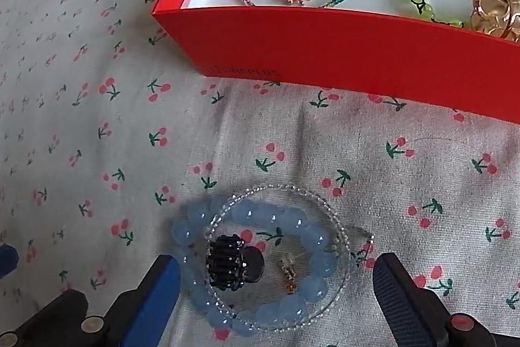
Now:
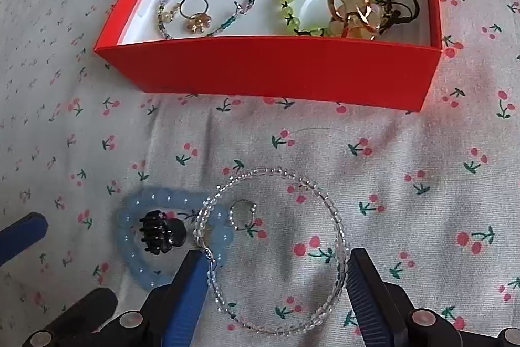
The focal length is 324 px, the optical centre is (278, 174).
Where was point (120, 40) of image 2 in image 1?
[185, 4]
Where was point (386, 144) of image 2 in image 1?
[509, 161]
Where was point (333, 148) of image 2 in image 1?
[457, 163]
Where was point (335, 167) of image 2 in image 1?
[461, 186]
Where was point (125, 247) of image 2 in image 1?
[183, 271]
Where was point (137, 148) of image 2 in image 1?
[200, 145]
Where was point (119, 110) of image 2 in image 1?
[171, 96]
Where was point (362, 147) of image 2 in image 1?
[486, 164]
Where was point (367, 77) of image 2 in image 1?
[508, 86]
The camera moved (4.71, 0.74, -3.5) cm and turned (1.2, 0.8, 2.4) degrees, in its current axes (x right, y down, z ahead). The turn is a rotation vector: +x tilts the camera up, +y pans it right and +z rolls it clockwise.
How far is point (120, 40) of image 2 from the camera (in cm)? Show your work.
In image 1: (185, 4)
Lens distortion: too large to triangulate
Depth by eye ≈ 16.6 cm
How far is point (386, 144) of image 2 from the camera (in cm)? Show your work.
In image 1: (509, 161)
Lens distortion: too large to triangulate
Depth by eye ≈ 15.4 cm
